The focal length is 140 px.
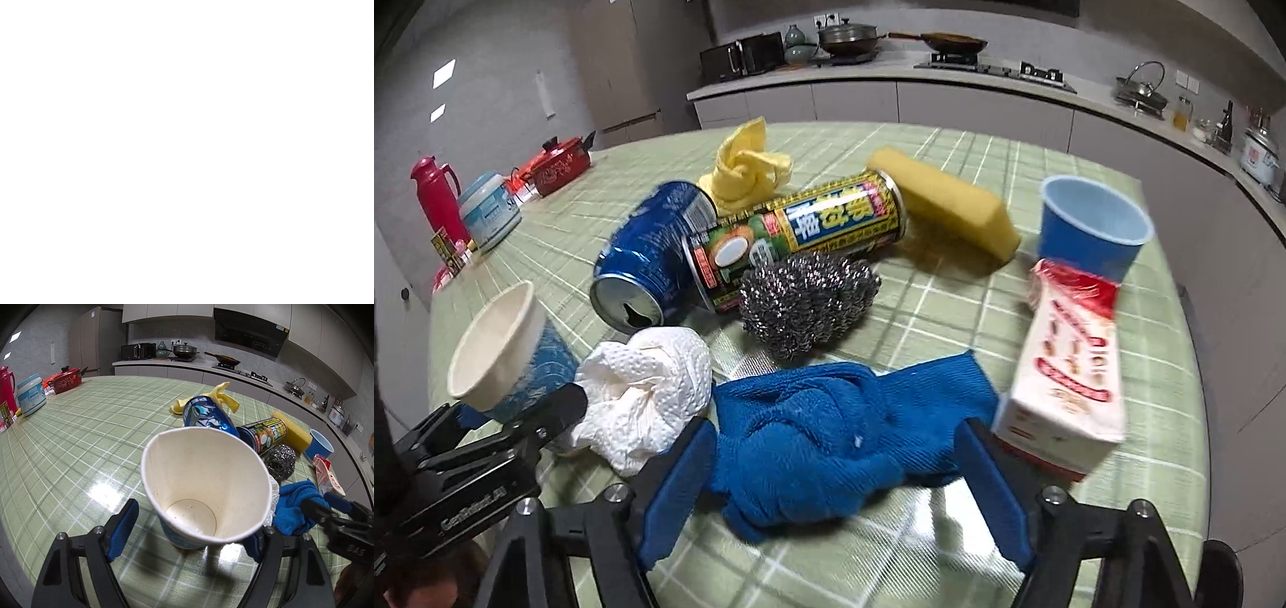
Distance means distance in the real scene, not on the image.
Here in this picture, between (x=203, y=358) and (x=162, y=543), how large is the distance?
87.31 inches

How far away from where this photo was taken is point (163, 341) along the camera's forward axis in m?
1.561

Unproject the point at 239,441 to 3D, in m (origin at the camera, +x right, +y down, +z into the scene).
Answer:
(0.038, -0.015, 0.090)

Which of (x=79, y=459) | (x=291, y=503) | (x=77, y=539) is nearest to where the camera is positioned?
(x=77, y=539)

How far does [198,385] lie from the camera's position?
449 millimetres

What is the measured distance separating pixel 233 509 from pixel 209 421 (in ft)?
0.311

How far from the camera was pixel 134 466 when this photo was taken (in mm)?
171

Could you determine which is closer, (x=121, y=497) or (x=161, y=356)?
(x=121, y=497)

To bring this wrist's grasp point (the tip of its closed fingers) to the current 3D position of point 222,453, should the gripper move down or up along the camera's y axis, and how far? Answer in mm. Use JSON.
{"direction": "up", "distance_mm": 42}

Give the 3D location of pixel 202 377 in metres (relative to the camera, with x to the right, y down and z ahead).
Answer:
(0.217, -0.946, 1.368)

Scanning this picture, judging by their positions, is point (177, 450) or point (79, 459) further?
point (79, 459)

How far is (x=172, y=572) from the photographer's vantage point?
3.66 inches

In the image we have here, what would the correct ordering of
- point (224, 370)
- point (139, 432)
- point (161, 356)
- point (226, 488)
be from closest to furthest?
point (226, 488) < point (139, 432) < point (224, 370) < point (161, 356)

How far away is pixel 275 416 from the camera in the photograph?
226 millimetres

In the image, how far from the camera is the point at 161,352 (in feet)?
5.119

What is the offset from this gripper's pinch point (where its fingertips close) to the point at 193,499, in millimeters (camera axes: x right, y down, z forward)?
(10, -1, 1)

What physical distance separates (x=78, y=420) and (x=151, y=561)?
1.007ft

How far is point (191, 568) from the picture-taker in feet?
0.320

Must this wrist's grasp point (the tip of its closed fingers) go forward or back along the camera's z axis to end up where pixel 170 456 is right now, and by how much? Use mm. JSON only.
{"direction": "back", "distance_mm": 31}

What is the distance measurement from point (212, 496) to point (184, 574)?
73 mm

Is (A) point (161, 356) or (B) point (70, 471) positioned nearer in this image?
(B) point (70, 471)

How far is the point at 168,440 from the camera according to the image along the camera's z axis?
0.092 meters

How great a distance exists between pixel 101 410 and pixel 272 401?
1625 millimetres

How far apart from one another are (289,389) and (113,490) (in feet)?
6.872

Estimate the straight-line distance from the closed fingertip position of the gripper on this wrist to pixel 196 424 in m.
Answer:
0.084

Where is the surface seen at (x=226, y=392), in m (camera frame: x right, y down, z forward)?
(0.152, -0.245, 0.433)

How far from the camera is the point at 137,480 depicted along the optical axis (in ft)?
0.515
